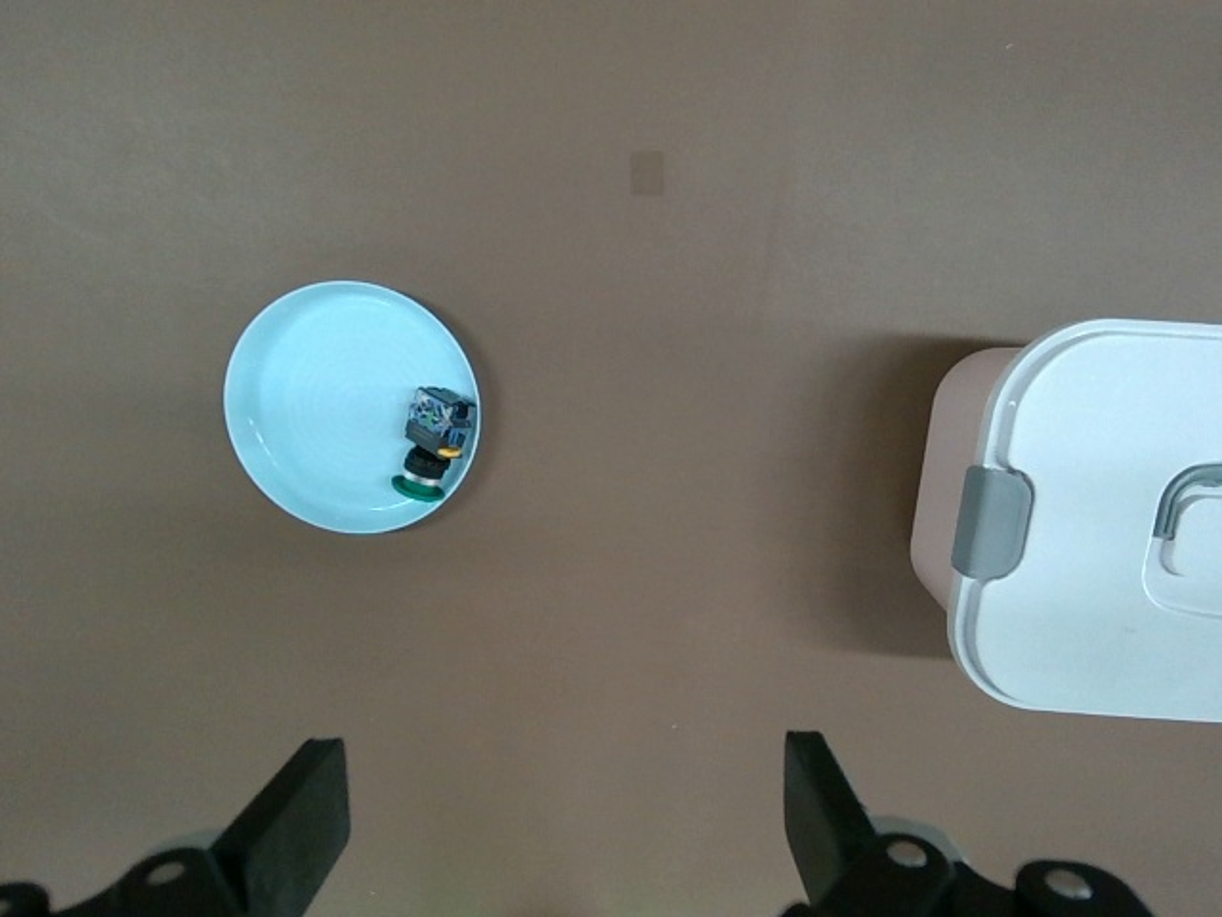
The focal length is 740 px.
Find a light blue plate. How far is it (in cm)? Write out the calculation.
Location: (329, 363)
Opposite edges: (307, 519), (385, 290)
Span in the image = √((385 − 307)² + (519 − 290)²) = 242 px
True span ≈ 18.2 cm
Depth = focal length × true span / span in the image = 740 × 18.2 / 242 = 55.7 cm
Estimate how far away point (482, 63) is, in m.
0.501
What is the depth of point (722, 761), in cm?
62.2
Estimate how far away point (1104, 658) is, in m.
0.434
